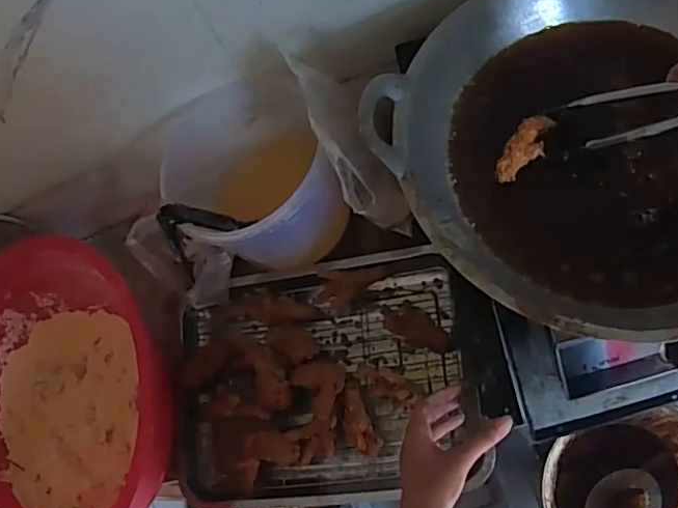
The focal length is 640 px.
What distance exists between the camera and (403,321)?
2.404ft

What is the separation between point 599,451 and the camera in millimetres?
1216

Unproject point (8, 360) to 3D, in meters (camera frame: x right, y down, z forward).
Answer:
(-0.516, 0.156, 0.882)

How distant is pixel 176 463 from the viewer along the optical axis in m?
0.767

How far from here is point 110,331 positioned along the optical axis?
0.892m

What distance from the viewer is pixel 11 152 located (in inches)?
30.29

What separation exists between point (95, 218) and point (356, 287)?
0.437 m

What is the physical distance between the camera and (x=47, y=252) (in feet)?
2.615

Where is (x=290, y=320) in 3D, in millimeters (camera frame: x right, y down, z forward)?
(-59, 79, 762)

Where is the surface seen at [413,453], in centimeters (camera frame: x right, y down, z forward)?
(5.8, 16.4, 50.5)

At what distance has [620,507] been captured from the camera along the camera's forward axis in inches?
44.30

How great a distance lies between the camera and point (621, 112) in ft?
1.895

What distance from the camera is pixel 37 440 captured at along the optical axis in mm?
871
